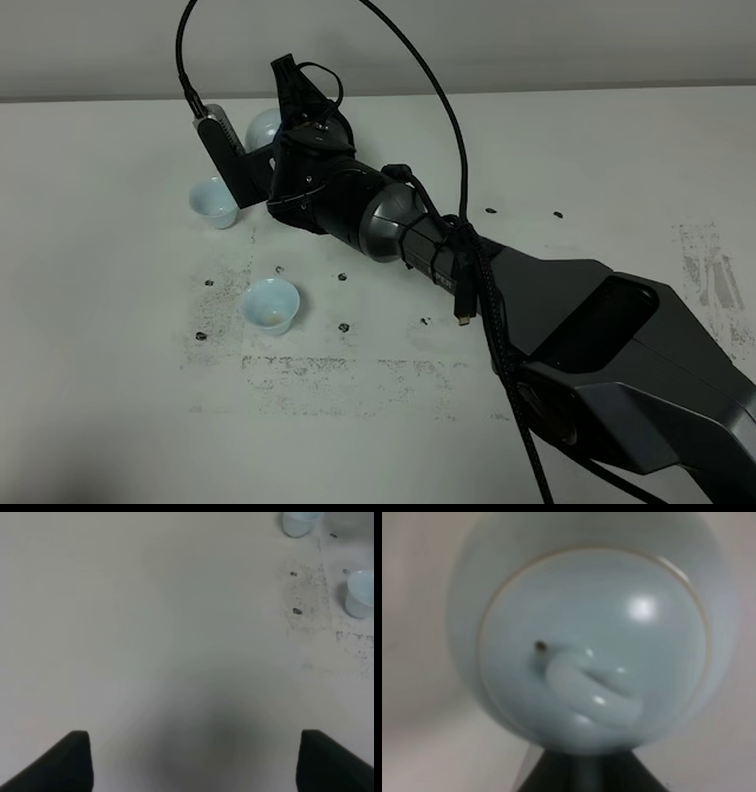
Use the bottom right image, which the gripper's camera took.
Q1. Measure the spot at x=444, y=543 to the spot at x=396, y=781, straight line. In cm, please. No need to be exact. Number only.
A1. 12

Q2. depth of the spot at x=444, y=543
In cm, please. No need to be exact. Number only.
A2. 14

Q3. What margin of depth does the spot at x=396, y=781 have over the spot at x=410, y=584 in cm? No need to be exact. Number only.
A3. 5

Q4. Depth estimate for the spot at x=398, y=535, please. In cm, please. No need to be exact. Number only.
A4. 12

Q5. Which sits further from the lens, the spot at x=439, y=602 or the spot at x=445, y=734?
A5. spot at x=445, y=734

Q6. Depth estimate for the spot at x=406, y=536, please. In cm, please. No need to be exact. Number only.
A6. 13

